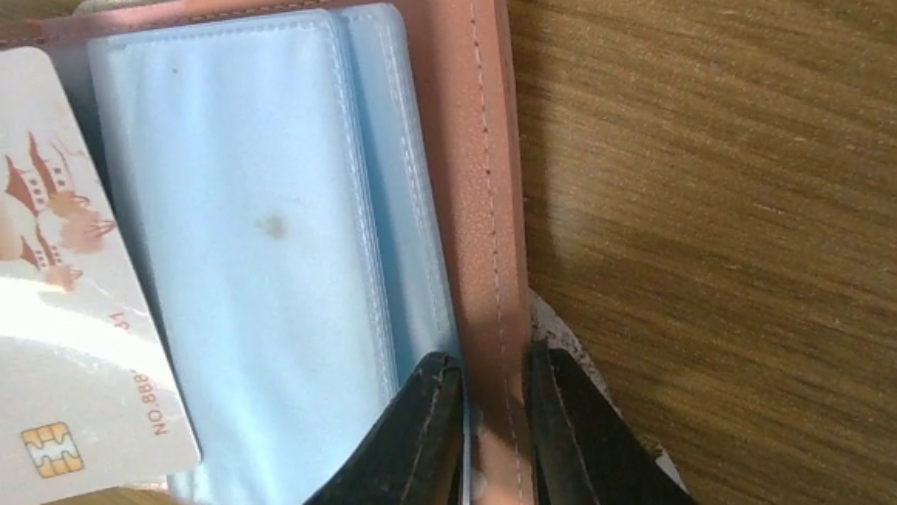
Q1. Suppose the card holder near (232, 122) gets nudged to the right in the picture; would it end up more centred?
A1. Yes.

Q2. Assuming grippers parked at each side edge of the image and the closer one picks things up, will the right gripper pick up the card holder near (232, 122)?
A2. No.

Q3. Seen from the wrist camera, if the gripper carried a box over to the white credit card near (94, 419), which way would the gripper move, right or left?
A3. Left.

